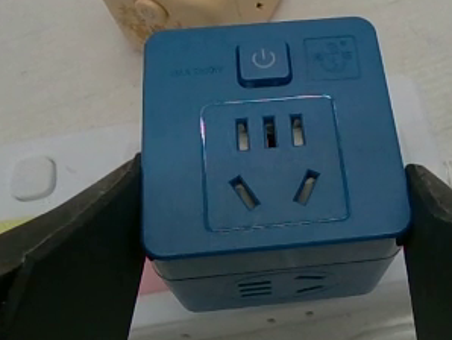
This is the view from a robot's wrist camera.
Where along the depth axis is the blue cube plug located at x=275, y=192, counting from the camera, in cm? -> 13.0 cm
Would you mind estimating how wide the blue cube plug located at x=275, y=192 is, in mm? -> 58 mm
